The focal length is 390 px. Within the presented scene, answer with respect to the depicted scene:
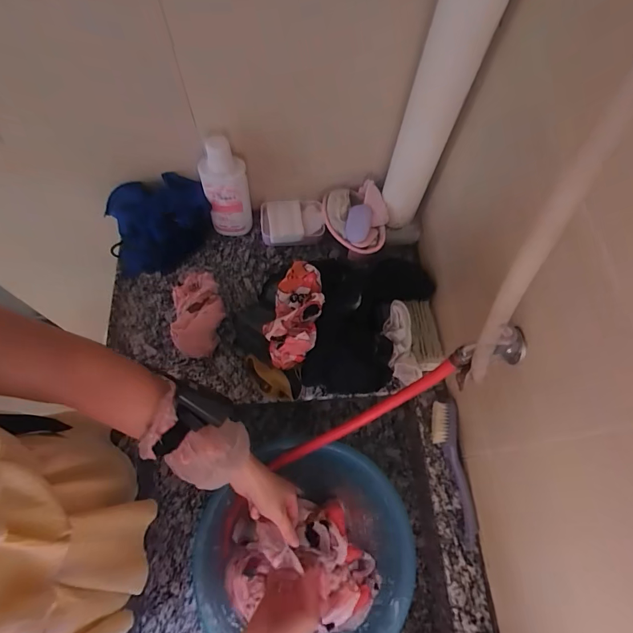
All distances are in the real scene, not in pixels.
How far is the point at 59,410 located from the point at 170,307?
26.3cm

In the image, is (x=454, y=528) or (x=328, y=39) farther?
(x=454, y=528)

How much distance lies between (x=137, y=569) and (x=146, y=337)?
1.198 ft

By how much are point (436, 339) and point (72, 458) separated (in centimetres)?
56.8

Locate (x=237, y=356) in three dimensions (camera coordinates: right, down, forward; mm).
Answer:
(-142, 72, 703)

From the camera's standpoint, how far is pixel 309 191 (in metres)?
0.808

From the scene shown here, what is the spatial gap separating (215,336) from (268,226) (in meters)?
0.292

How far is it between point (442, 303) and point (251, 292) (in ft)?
1.215

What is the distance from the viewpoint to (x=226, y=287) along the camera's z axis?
75.3 cm

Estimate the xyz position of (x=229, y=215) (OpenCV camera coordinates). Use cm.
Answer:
(-16.4, -19.1, 73.5)

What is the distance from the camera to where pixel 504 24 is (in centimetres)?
46.2

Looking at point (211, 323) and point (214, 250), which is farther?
point (214, 250)

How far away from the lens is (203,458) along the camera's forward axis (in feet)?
1.581

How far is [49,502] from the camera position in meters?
0.318

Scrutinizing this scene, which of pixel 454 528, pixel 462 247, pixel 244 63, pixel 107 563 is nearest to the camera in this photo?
pixel 107 563

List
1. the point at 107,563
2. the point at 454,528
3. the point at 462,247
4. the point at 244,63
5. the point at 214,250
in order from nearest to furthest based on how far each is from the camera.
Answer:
the point at 107,563, the point at 244,63, the point at 454,528, the point at 462,247, the point at 214,250

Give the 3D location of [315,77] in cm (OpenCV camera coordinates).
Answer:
(-0.2, -33.4, 54.5)

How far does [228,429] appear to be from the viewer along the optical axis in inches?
20.27

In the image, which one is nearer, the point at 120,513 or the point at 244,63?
the point at 120,513

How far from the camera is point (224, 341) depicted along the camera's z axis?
28.26 inches

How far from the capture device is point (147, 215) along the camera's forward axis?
2.301 ft

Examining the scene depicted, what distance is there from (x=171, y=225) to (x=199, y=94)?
0.735ft

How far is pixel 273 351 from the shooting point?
63.1 centimetres
